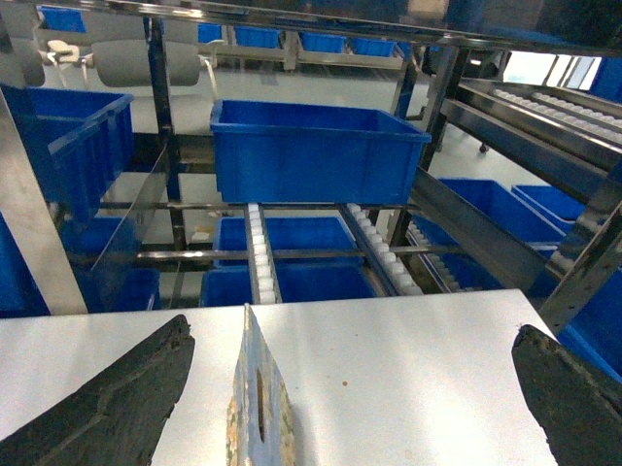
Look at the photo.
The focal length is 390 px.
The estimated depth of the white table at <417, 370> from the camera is 0.420 metres.
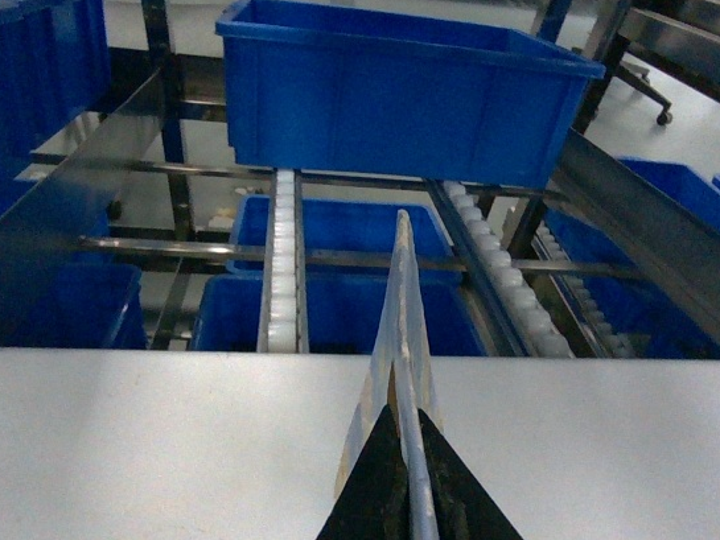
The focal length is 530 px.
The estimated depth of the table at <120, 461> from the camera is 0.262 metres.
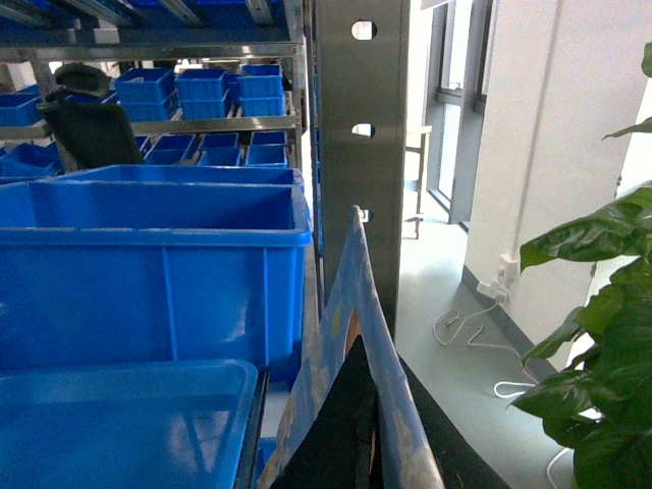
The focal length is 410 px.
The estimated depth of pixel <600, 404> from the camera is 0.784 metres.
